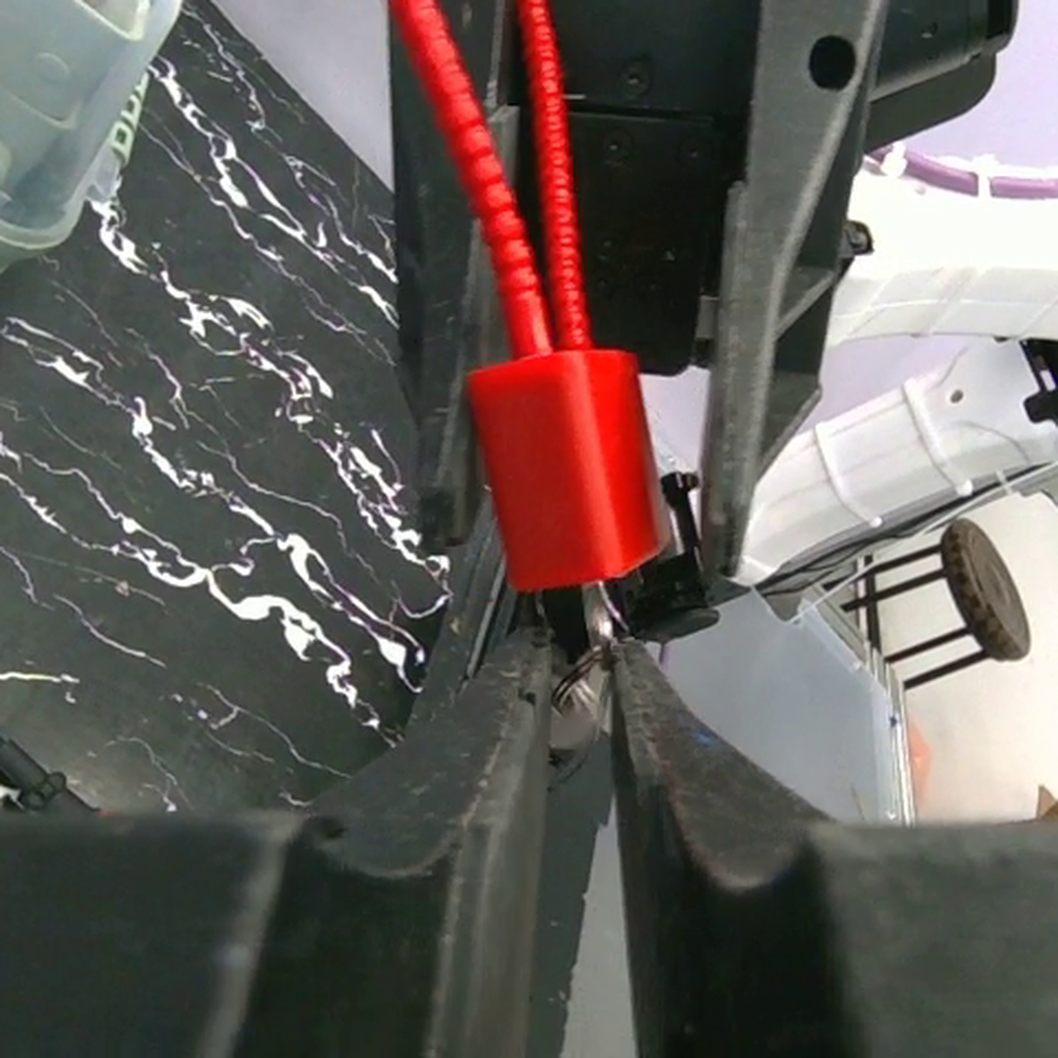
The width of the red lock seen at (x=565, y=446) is 0.9 inches.
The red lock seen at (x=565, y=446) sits 4.9 inches from the camera.
